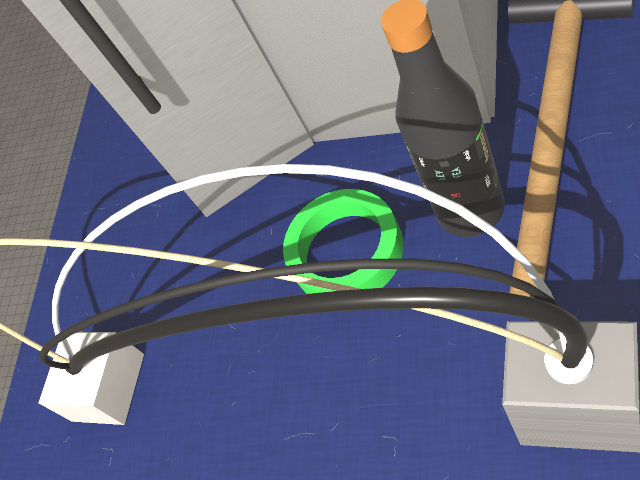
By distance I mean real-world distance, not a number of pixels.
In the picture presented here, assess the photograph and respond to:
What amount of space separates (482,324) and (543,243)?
0.18 m

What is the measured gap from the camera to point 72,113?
213.0cm

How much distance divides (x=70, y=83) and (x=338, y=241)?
1667 mm

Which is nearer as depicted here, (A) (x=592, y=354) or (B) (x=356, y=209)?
(A) (x=592, y=354)

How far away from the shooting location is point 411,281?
691mm

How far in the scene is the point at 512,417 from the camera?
54.0cm

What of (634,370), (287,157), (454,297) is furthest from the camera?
(287,157)

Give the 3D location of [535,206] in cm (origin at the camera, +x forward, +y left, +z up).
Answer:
(65.8, -17.3, 2.7)

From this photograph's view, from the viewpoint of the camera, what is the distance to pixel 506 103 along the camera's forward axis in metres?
0.75

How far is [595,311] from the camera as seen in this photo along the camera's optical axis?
624 mm

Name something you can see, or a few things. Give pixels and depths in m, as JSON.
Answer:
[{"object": "hammer", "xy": [552, 115], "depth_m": 0.697}]

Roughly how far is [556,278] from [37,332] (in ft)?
1.61

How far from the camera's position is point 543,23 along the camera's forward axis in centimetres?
78.4

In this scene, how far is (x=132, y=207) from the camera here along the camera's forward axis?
475mm

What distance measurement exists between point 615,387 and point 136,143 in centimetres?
57.9

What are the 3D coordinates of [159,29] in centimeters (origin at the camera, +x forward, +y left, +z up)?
(63.3, 12.4, 16.3)

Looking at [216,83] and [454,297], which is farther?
[216,83]

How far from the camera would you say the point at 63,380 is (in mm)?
694
